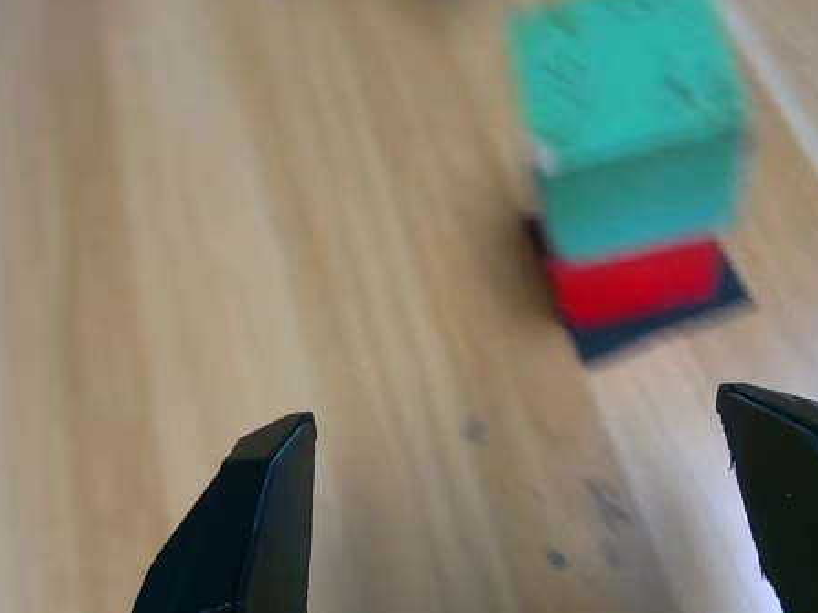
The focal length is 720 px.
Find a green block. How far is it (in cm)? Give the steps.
Pixel: (626, 66)
Edge pixels: (531, 137), (741, 87)
Apparent span = √((741 - 531)² + (137 - 87)²) = 216 px
Actual span ≈ 3.9 cm
Depth = focal length · actual span / apparent span = 720 · 3.9 / 216 = 13.0 cm
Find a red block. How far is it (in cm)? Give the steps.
Pixel: (679, 273)
Edge pixels: (556, 291), (722, 277)
Apparent span = √((722 - 556)² + (291 - 277)²) = 167 px
Actual span ≈ 4.4 cm
Depth = focal length · actual span / apparent span = 720 · 4.4 / 167 = 19.0 cm
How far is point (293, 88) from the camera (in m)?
0.266
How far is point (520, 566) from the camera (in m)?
0.192
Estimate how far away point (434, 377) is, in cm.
21.5
